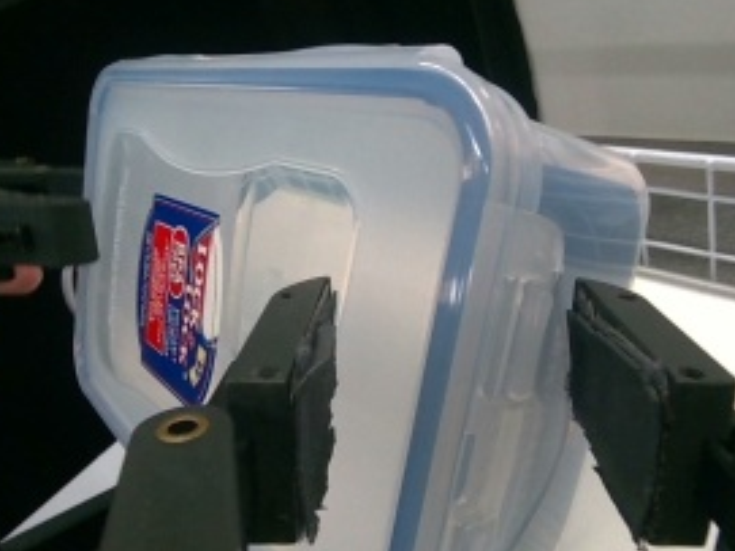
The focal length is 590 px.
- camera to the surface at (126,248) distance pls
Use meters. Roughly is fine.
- 0.25 meters.
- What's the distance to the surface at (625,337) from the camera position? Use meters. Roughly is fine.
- 0.08 meters.
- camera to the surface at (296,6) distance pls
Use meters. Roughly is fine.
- 1.36 meters.
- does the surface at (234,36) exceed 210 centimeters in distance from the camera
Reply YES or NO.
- NO.
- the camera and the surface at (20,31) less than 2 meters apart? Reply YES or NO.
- YES.
